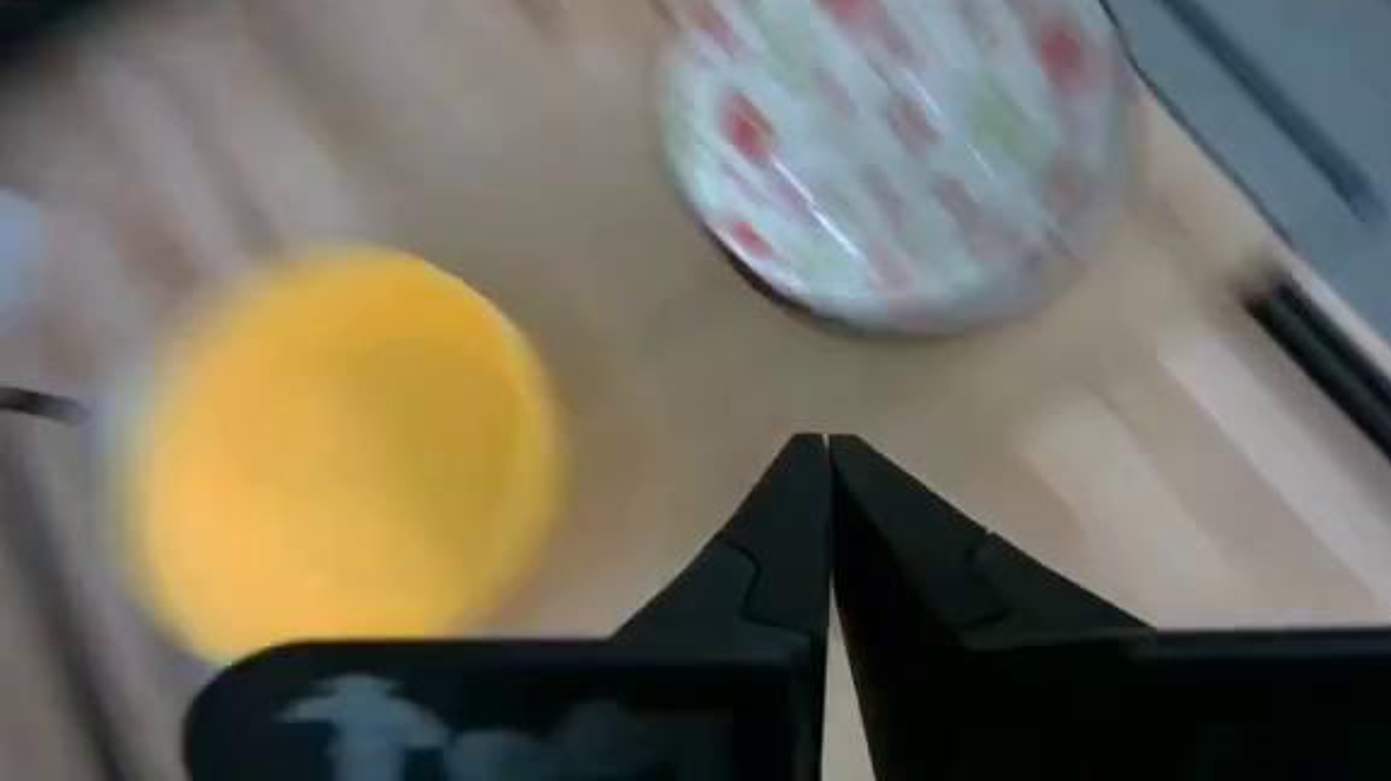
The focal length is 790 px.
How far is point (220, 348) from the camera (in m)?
0.229
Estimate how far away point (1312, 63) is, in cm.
128.8
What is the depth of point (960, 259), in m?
0.226
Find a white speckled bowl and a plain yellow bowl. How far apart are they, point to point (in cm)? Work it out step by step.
White speckled bowl: at (898, 95), depth ≈ 24.9 cm
Plain yellow bowl: at (341, 464), depth ≈ 25.8 cm
Gap in the image plane ≈ 21.8 cm
Depth gap = 25.8 - 24.9 = 0.9 cm
Straight-line distance = √(gap in the image plane² + depth gap²) = √(21.8² + 0.9²) = 21.8 cm
